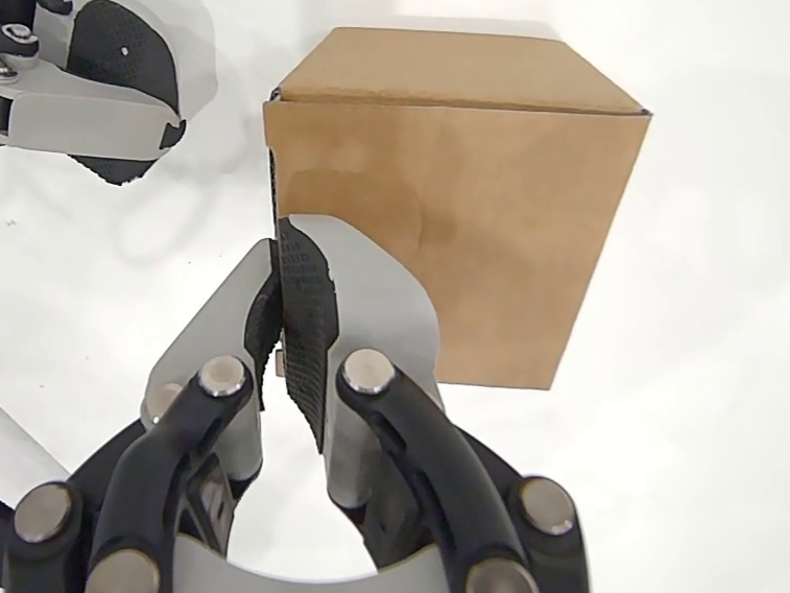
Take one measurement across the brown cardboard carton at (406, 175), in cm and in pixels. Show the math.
True span ≈ 8.7 cm
Endpoints: (265, 123), (601, 248)
Span in pixels = √((601 - 265)² + (248 - 123)²) = 358 px
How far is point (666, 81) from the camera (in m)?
0.17
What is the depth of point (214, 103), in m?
0.21
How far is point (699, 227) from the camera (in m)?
0.20
